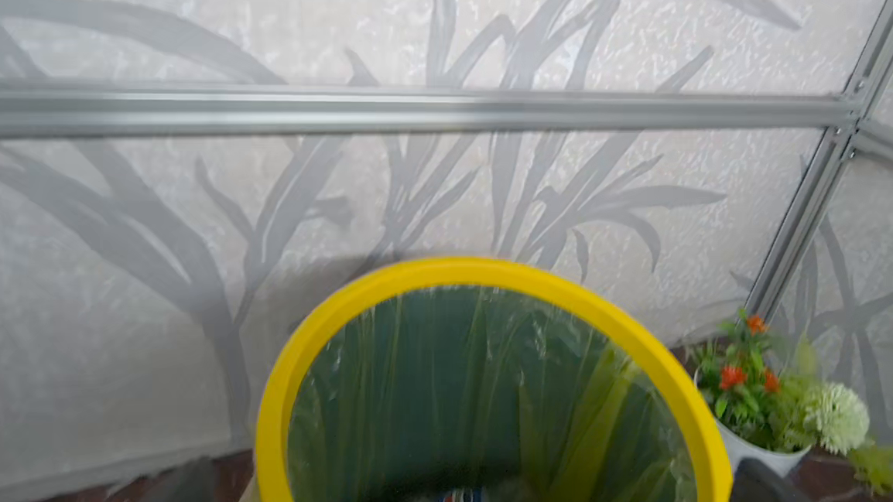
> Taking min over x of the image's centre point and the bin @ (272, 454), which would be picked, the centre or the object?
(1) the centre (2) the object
(2)
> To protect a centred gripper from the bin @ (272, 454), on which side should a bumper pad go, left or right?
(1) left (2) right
(1)
